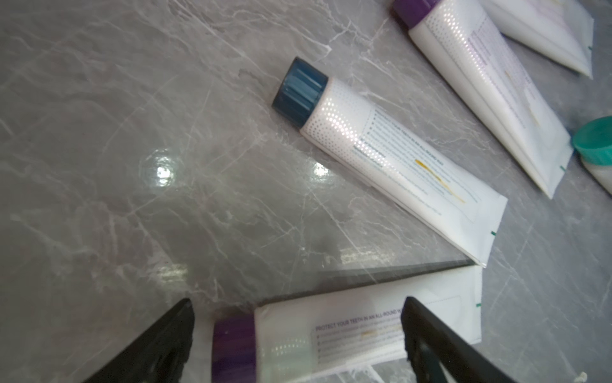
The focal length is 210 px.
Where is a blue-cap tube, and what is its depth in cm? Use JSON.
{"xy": [381, 158], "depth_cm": 10.8}
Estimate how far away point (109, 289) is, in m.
0.107
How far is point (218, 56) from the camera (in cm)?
11.9
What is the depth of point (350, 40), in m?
0.133
